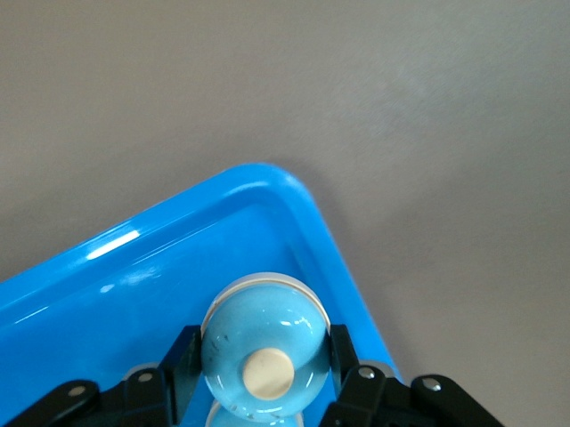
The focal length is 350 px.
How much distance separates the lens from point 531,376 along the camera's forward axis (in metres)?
0.238

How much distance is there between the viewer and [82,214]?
230mm

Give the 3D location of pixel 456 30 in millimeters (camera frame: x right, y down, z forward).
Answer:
(113, -123, 227)

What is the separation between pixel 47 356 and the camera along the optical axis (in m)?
0.231

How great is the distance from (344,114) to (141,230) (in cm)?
14.7

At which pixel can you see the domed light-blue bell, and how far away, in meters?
[261, 348], 0.133 meters

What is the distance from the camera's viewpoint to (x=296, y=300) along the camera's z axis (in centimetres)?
14.7

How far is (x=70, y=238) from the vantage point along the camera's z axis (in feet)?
0.758

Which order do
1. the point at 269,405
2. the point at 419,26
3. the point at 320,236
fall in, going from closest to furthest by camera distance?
the point at 269,405
the point at 320,236
the point at 419,26

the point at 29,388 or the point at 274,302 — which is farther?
the point at 29,388

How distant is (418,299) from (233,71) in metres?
0.197

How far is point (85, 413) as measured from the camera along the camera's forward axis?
0.100 meters

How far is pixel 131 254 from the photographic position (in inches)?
8.39

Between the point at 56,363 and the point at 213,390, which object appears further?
the point at 56,363

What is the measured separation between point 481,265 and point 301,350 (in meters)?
0.162

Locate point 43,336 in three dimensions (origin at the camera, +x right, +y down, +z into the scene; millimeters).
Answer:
(-164, 82, 230)

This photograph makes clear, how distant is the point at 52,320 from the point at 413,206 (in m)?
0.255

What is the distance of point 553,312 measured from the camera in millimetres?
236
